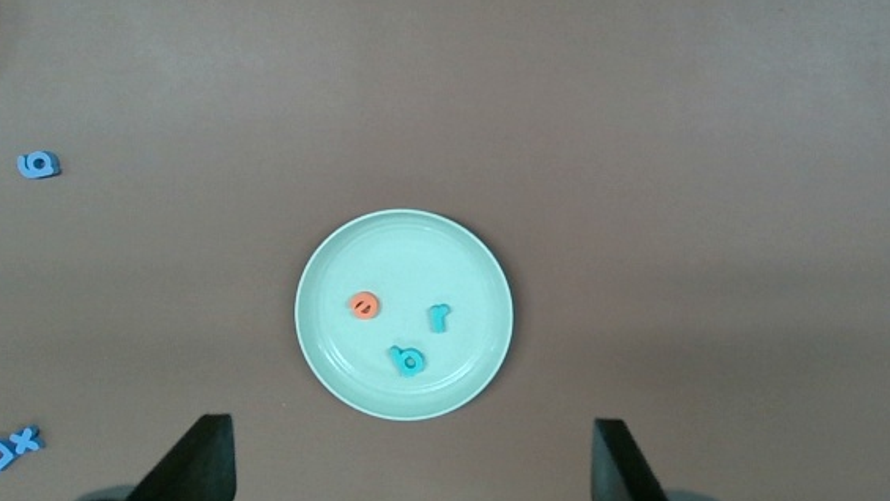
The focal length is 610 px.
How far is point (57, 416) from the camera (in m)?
0.605
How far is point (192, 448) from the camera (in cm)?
12.9
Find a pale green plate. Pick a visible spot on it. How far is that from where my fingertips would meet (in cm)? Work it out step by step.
Where the fingertips would meet: pixel (418, 432), depth ≈ 16.4 cm
Pale green plate: pixel (415, 259), depth ≈ 56.4 cm
Forward = object depth − fingertip depth = 56.4 − 16.4 = 40.0 cm
Right of the fingertips ≈ -3.0 cm
Down from the fingertips ≈ -1.5 cm
Straight-line distance = √(forward² + right² + down²) = √(40.0² + (-3.0)² + (-1.5)²) = 40.1 cm
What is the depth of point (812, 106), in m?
0.538
